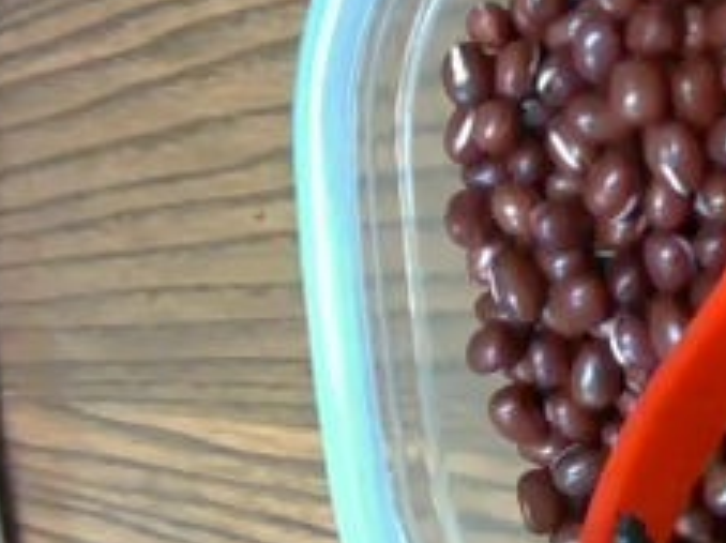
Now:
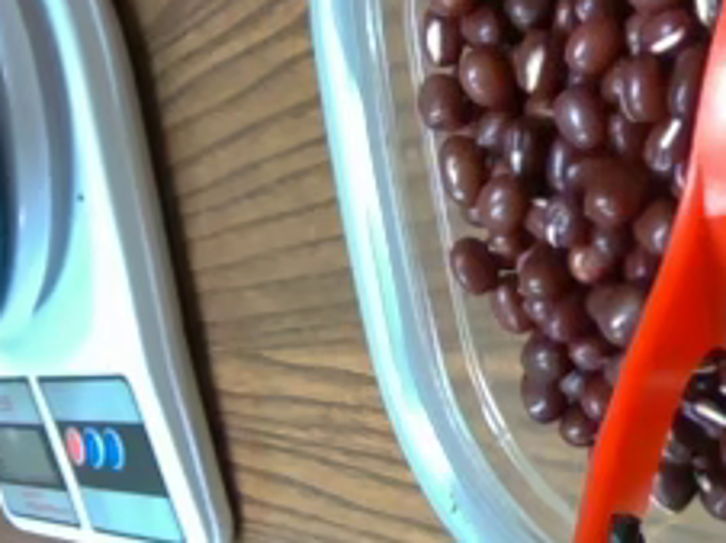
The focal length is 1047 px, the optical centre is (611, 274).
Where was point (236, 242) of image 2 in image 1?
[47, 277]
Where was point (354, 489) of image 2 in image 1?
out of view
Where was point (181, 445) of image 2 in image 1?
out of view
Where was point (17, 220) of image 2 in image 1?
out of view
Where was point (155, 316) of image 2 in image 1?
out of view
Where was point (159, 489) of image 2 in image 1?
out of view
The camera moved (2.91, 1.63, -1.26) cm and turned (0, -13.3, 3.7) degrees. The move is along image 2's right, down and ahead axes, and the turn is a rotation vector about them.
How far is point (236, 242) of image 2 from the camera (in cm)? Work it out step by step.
Same point in image 1: (47, 277)
Lens distortion: small
With the camera's turn undone = (47, 277) rotated by (0, 13.3, -3.7) degrees = (331, 302)
Shift in x = 331 - 236 = 95 px
Pixels from centre = 331 - 611 = -280 px
Depth = (focal length * move right - pixels from centre * move ahead) / shift = (1047 * 2.91 - (-280) * (-1.26)) / 95 = (3046.77 - 352.8) / 95 = 2693.97 / 95 = 28.4 cm
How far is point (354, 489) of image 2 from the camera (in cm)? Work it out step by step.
Same point in image 1: out of view, so can't triangulate
Depth ≈ 27.3 cm
